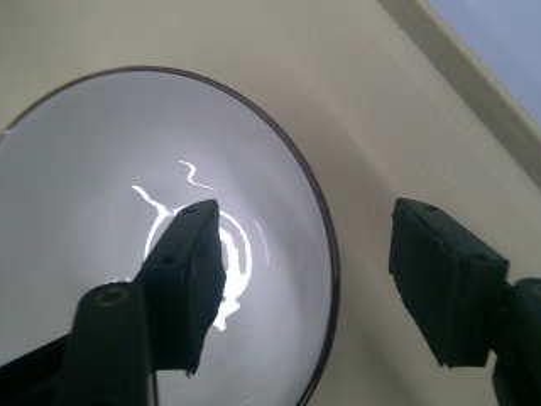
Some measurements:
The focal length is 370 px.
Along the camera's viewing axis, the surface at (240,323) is 6.1 inches out.
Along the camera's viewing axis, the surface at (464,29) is 5.9 inches out.
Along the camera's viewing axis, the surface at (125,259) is 6.2 inches out.
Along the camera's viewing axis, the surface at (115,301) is 2.5 inches out.
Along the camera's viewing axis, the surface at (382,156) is 5.9 inches out.
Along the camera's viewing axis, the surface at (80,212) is 5.7 inches out.
